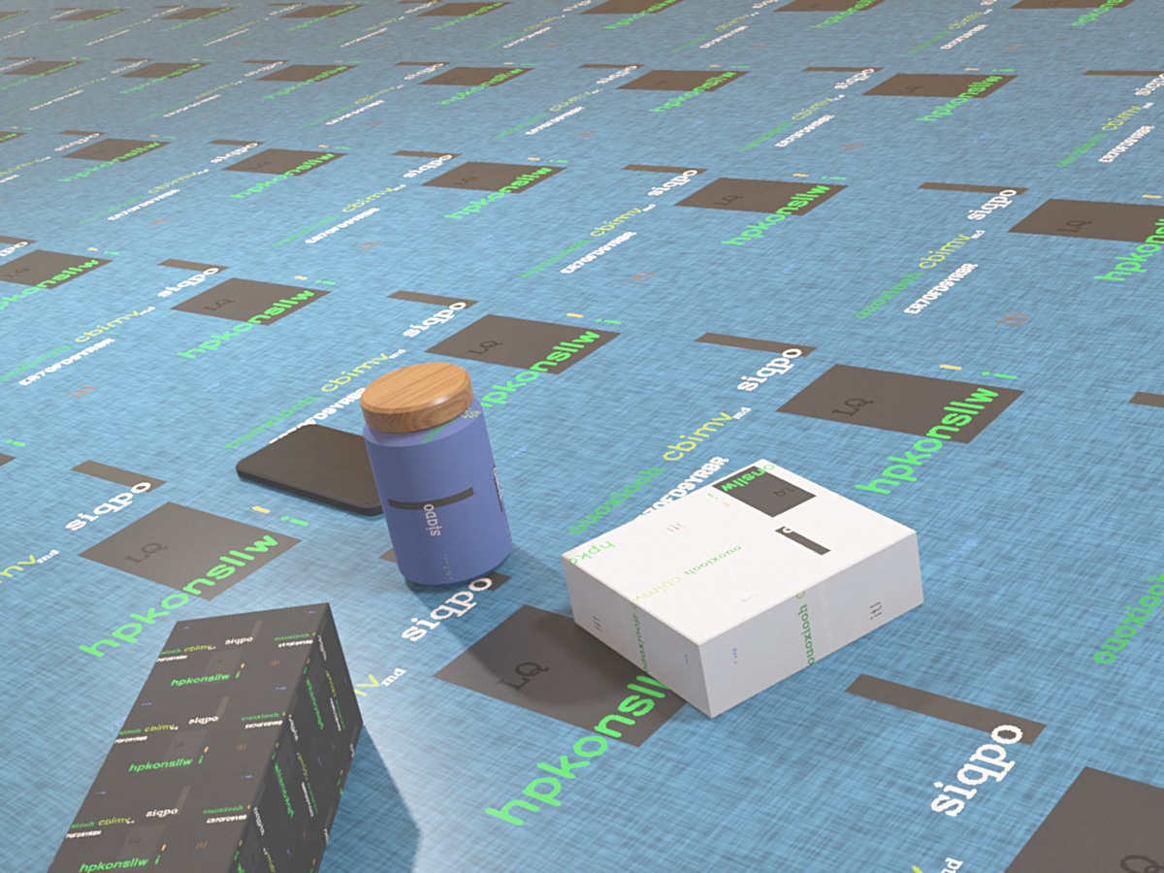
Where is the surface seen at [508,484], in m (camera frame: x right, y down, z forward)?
(-0.044, 0.029, 1.014)

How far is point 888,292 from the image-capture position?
117.7cm

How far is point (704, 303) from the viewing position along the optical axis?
1.22 meters

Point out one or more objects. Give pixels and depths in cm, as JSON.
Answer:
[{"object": "phone", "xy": [317, 468], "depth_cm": 106.5}]

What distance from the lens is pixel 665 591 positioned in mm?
790

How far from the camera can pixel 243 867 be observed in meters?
0.63

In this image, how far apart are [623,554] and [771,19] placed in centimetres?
131.0

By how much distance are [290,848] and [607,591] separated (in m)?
0.20

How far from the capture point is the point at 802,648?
30.72 inches

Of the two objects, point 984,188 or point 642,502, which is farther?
point 984,188

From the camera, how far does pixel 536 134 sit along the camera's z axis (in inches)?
67.90

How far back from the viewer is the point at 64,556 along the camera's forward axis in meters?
1.04

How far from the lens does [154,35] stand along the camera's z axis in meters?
2.69

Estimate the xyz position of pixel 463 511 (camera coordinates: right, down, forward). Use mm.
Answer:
(-63, 40, 892)

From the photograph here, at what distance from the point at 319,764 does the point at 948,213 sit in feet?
2.48

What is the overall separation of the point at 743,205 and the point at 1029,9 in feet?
1.99

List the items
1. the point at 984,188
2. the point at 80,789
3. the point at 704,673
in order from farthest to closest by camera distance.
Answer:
the point at 984,188 > the point at 80,789 > the point at 704,673

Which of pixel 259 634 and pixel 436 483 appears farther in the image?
pixel 436 483
